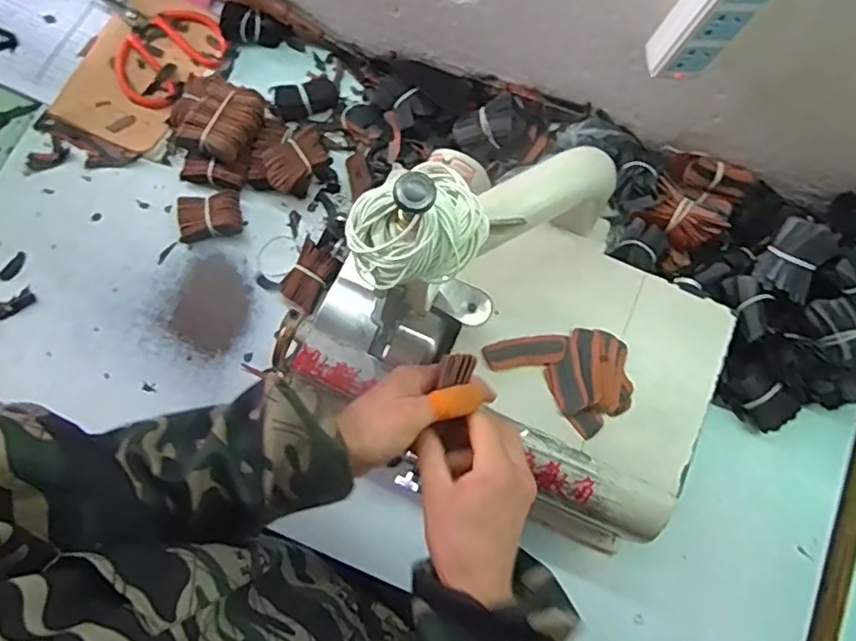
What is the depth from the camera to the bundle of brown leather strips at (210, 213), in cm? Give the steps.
Edges: (177, 221), (242, 211)
True span across the view ~ 7.3 cm
Span in the image = sqrt((242 - 177)**2 + (221 - 211)**2) = 66 px
Focal length ~ 620 px
Distance = focal length * true span / span in the image = 620 * 7.3 / 66 = 68.6 cm
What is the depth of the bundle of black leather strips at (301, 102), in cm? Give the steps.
Edges: (273, 106), (339, 92)
True span across the view ~ 7.8 cm
Span in the image = sqrt((339 - 273)**2 + (106 - 92)**2) = 67 px
Distance = focal length * true span / span in the image = 620 * 7.8 / 67 = 72.2 cm
